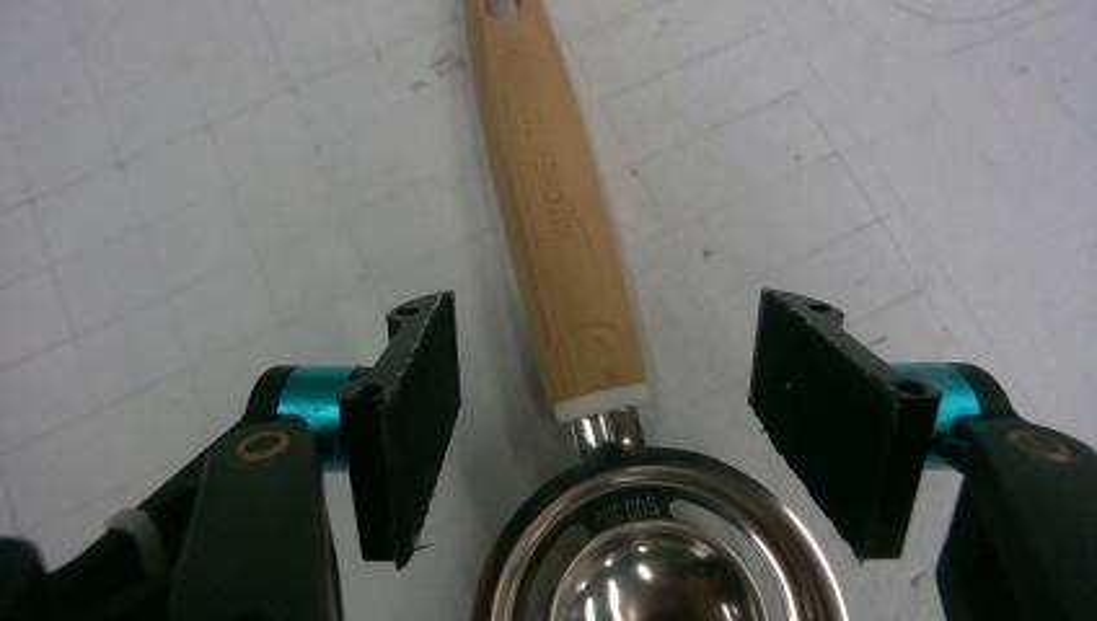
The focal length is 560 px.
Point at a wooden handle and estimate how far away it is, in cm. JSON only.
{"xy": [534, 135], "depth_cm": 12.4}
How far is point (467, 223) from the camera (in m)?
0.139
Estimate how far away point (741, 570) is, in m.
0.115
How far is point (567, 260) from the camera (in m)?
0.116
